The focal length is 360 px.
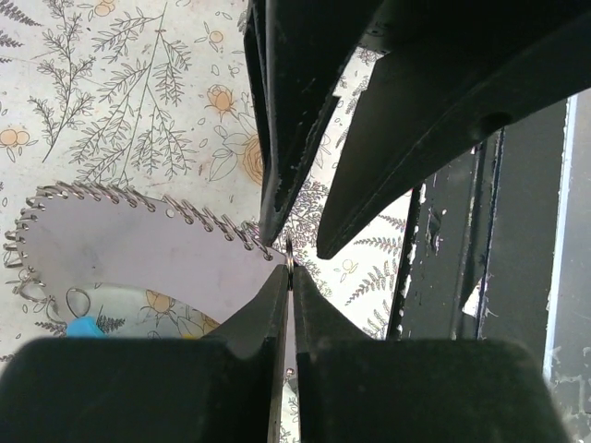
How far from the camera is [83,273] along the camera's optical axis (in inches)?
7.86

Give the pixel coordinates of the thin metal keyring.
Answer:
(290,253)

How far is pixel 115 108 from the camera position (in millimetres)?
234

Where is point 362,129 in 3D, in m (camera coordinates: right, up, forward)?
(0.021, 0.032, 0.118)

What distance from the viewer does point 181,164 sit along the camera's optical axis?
0.780ft

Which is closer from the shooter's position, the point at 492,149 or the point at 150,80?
the point at 150,80

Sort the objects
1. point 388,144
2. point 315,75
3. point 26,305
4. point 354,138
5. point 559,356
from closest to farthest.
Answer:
1. point 315,75
2. point 388,144
3. point 354,138
4. point 26,305
5. point 559,356

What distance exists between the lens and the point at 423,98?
0.084m

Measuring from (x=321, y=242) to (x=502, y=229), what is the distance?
204 millimetres

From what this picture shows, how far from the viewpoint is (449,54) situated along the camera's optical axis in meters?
0.077

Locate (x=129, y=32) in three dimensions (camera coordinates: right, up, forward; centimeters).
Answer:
(-11.5, 13.2, 24.2)

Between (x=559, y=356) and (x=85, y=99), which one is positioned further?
(x=559, y=356)

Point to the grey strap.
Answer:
(139, 250)

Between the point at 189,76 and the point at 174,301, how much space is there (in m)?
0.153

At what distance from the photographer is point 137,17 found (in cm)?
24.5

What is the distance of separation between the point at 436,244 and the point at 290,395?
0.148 meters

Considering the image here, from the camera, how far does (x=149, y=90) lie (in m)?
0.240

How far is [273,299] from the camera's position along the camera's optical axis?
0.104 m

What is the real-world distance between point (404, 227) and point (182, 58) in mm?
198
